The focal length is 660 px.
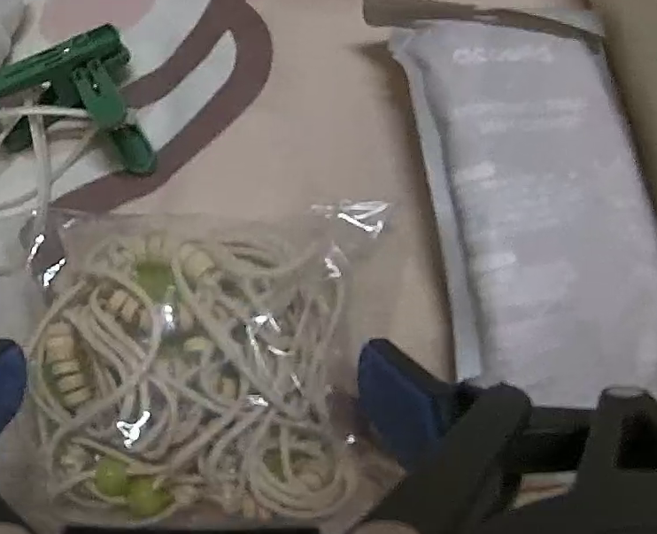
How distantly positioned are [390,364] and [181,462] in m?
0.06

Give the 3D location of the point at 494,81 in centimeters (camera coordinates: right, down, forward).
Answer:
(4.9, -5.1, 18.0)

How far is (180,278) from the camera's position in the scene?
16.1cm

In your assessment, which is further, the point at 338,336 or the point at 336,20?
the point at 336,20

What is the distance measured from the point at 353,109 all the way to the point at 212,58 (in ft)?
0.17

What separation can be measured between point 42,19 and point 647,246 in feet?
0.72

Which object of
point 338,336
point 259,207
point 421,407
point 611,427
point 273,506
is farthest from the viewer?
point 259,207

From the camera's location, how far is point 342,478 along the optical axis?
0.16m

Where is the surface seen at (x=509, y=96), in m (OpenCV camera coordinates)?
(0.053, -0.047, 0.179)

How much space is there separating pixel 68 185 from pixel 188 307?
6.8 centimetres

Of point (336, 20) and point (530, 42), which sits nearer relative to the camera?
point (530, 42)

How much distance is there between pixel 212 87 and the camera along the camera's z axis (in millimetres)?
204

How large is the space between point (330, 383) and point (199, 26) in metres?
0.13

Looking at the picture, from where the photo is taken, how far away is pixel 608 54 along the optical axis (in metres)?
0.20

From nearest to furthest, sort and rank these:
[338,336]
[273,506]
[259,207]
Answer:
1. [273,506]
2. [338,336]
3. [259,207]

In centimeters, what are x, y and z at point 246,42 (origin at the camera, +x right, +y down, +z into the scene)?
(-2.6, -7.4, 20.9)

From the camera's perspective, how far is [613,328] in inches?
6.40

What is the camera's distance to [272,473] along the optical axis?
0.15 meters

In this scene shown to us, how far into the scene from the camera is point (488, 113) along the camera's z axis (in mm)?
177

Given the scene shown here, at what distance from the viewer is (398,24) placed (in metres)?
0.19

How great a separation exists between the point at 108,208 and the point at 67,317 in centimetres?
4.4

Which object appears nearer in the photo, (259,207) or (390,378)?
(390,378)

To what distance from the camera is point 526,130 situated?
176 mm
